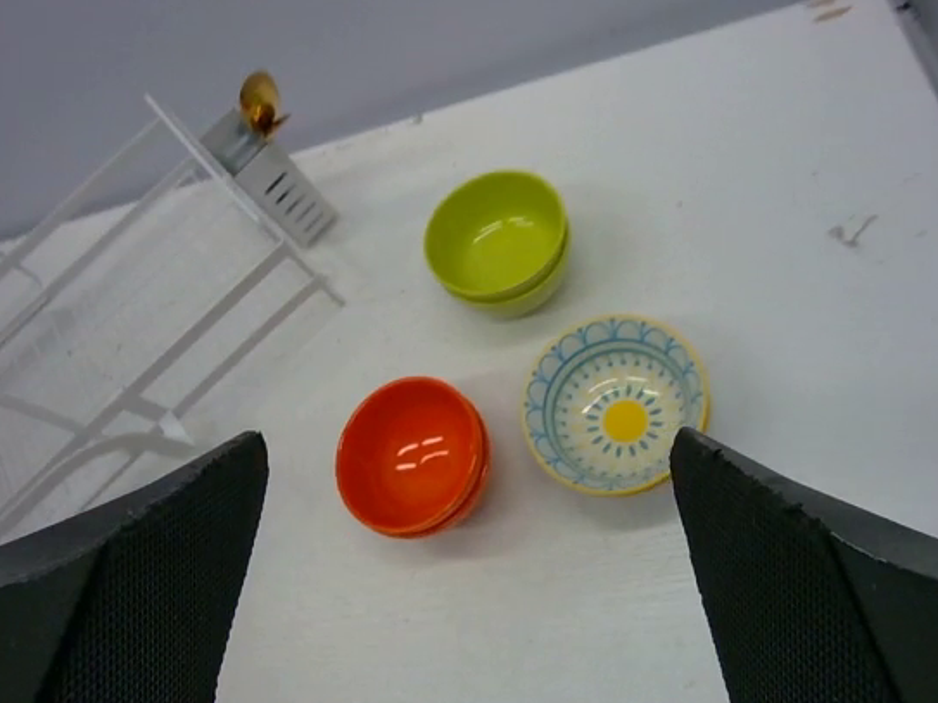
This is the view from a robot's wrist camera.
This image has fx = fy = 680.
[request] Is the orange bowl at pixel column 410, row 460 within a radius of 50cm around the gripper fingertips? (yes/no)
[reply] yes
